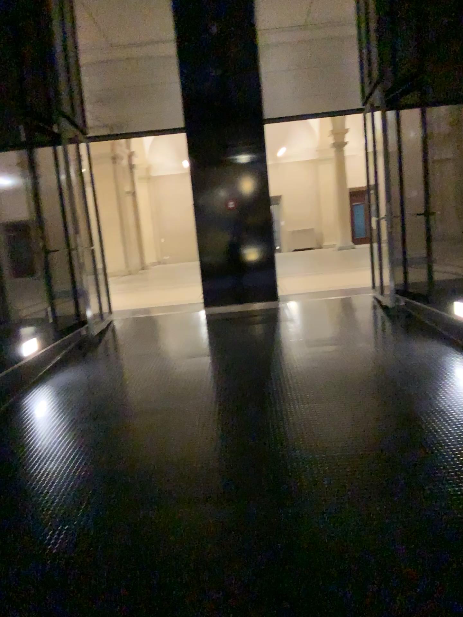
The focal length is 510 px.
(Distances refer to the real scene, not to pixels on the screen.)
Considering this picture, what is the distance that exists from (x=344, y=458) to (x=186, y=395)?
1511 mm

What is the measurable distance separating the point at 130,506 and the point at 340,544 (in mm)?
1074

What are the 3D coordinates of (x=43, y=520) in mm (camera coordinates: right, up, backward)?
(-916, -1072, -2512)

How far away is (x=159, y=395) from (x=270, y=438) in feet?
3.93

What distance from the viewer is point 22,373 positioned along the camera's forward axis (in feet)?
14.6

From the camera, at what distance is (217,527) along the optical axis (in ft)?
7.66

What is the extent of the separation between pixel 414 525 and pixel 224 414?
5.33 ft

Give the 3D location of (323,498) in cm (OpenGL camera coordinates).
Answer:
(45, -96, -250)

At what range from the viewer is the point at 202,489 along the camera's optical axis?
2682mm

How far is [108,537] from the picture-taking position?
236cm

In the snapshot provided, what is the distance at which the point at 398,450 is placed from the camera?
2.90m

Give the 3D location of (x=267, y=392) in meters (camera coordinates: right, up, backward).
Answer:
(0.28, -0.69, -3.90)

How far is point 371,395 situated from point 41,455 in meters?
2.25

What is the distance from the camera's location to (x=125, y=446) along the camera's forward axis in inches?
128

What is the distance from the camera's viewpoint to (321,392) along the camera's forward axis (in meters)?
3.76

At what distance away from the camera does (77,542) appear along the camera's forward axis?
2.33m

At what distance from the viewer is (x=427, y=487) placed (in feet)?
8.27
